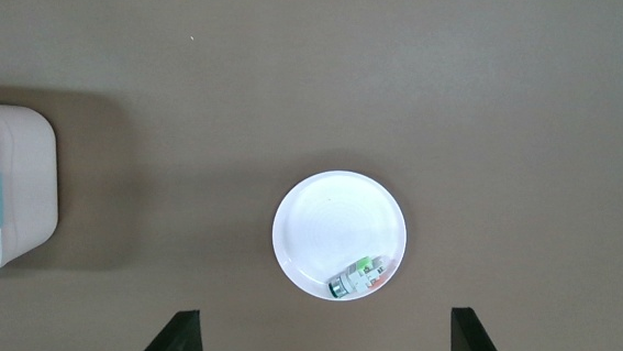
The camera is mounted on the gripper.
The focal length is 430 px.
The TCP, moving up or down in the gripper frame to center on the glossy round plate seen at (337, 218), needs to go 7 centimeters down.
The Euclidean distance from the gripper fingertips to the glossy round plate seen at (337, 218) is 44 centimeters.
